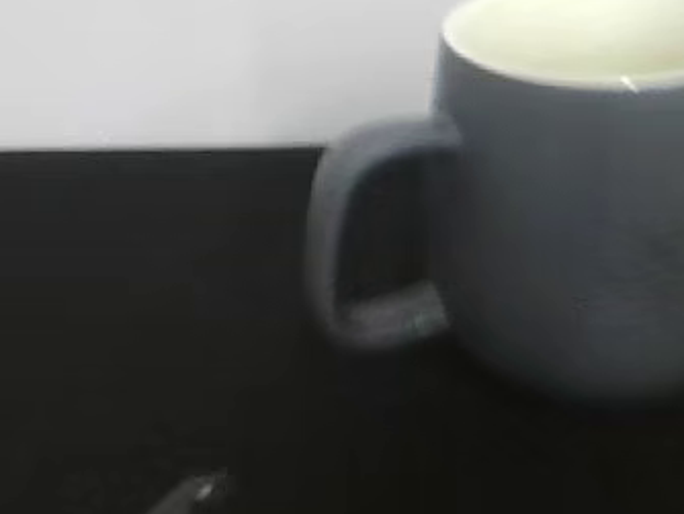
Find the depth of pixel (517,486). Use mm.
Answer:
I'd estimate 205 millimetres.
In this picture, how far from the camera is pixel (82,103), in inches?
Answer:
Close to 15.0 inches.
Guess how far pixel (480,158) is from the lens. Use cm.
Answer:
The camera is 19.6 centimetres from pixel (480,158).
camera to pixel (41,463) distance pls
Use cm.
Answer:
22.8 centimetres from the camera.
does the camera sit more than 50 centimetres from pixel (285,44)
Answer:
Nope
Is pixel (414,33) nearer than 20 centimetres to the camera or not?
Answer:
Nope
